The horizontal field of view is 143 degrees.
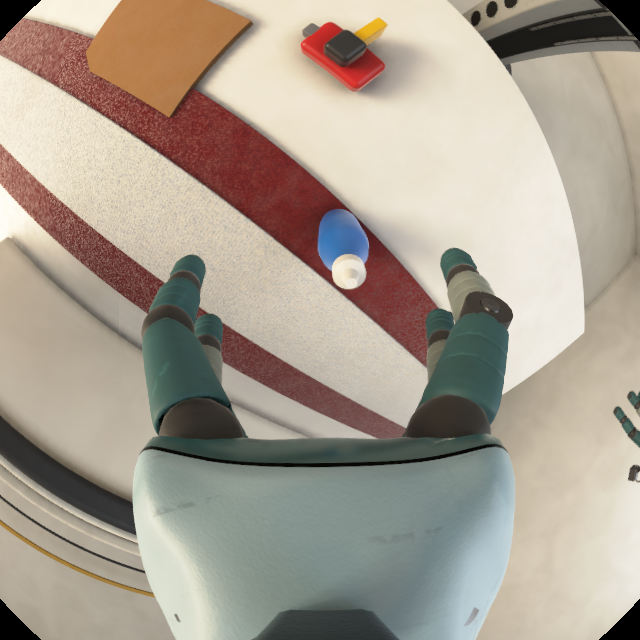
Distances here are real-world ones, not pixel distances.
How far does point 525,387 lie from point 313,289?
7.200 feet

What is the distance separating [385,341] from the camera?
21.70 inches

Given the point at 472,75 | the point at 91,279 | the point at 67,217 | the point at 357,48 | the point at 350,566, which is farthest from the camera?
the point at 91,279

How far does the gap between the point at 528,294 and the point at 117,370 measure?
104.5 cm

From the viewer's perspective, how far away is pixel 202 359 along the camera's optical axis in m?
0.061

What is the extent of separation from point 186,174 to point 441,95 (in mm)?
426

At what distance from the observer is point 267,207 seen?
0.377 metres

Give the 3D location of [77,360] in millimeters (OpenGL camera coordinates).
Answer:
(-589, -98, -417)

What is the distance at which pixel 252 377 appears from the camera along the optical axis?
2.088 ft

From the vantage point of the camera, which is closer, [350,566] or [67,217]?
[350,566]

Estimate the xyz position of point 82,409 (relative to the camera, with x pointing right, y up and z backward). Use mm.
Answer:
(-533, -201, -372)

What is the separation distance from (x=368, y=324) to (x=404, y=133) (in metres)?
0.367

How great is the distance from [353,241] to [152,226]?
36.5 cm

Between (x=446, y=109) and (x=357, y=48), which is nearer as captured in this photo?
(x=357, y=48)

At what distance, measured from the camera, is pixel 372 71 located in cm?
21.9

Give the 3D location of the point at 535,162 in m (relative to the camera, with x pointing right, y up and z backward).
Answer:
(0.410, 0.300, -0.296)

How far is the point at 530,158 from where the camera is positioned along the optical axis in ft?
0.963

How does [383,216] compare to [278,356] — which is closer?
[383,216]

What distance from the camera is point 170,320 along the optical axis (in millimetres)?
67

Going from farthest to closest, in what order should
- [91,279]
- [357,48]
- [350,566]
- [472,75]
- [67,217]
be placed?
[91,279]
[67,217]
[472,75]
[357,48]
[350,566]

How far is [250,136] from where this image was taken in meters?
0.303

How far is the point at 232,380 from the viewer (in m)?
0.661

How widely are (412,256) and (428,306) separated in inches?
4.72
